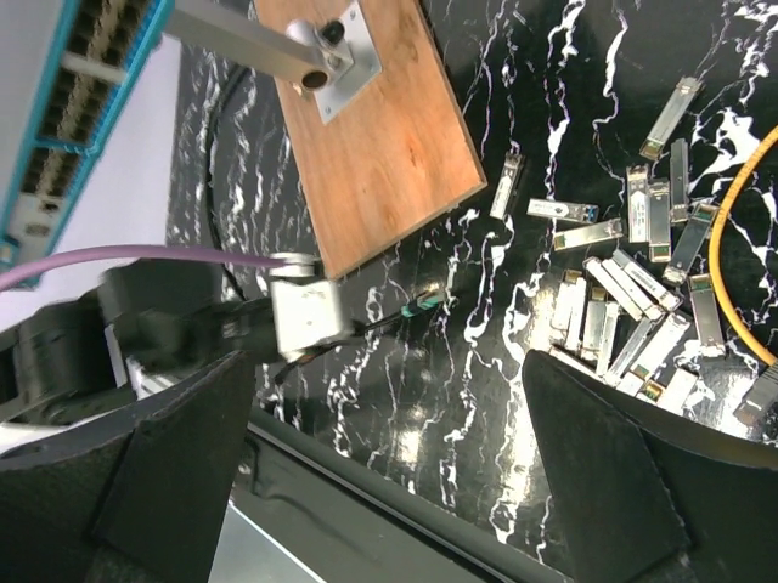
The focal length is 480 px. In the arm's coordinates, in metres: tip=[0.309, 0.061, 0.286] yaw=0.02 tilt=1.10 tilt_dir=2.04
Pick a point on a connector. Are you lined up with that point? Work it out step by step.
Connector: pixel (760, 397)
Spot straight below the gripper: (626, 338)
Offset right in the picture: about 0.076 m
Offset up in the picture: about -0.038 m
Picture right, in the arm's axes = (cos(yaw), sin(yaw)) = (cos(0.02), sin(0.02)) = (1.000, 0.020)
Picture up, in the arm's axes = (-sin(yaw), cos(yaw)) = (-0.020, 1.000)
Move = offset right * picture right + offset up * picture up = 0.076 * (1.000, 0.020) + (-0.038) * (-0.020, 1.000) = (0.077, -0.036) m
Goal = tip + move = (0.309, 0.061) + (0.077, -0.036) = (0.386, 0.025) m
Length of the move = sqrt(0.077^2 + (-0.036)^2) = 0.085 m
Lined up (within 0.02 m)? 0.085 >= 0.02, so no
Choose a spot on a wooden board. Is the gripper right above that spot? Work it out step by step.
Wooden board: pixel (393, 163)
Spot straight below the gripper: (626, 338)
Offset right in the picture: about -0.216 m
Offset up in the picture: about 0.179 m
Picture right, in the arm's axes = (cos(yaw), sin(yaw)) = (cos(0.02), sin(0.02)) = (1.000, 0.020)
Picture up, in the arm's axes = (-sin(yaw), cos(yaw)) = (-0.020, 1.000)
Move = offset right * picture right + offset up * picture up = -0.216 * (1.000, 0.020) + 0.179 * (-0.020, 1.000) = (-0.220, 0.175) m
Goal = tip + move = (0.309, 0.061) + (-0.220, 0.175) = (0.089, 0.236) m
Length of the move = sqrt((-0.220)^2 + 0.175^2) = 0.281 m
Lined up (within 0.02 m)? 0.281 >= 0.02, so no
